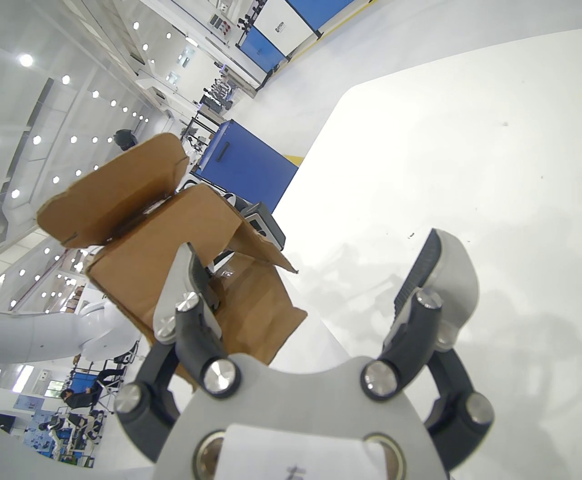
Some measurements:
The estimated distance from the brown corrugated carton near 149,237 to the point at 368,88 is 0.713 meters.
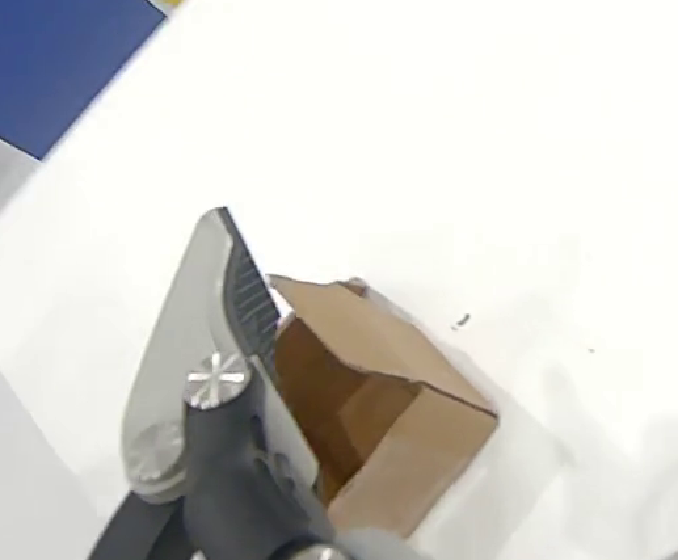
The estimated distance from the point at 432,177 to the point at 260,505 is 0.346 meters.
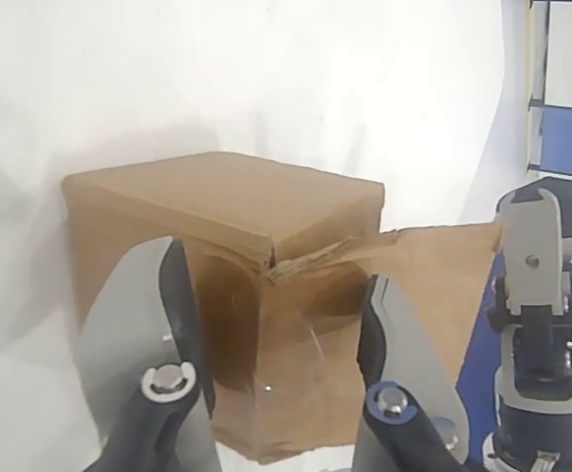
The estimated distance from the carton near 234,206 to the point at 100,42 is 0.075 meters.
